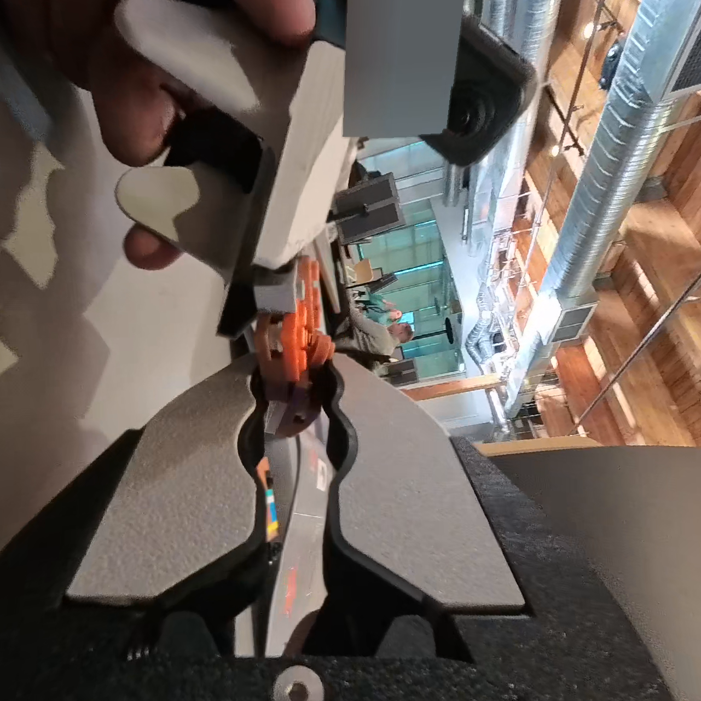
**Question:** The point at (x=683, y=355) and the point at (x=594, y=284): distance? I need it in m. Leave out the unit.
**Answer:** 1.19

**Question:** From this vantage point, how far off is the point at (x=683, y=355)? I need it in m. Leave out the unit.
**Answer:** 4.25

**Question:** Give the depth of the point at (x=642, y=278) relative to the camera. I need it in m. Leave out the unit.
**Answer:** 4.54

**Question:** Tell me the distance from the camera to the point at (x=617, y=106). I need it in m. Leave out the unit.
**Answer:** 3.06

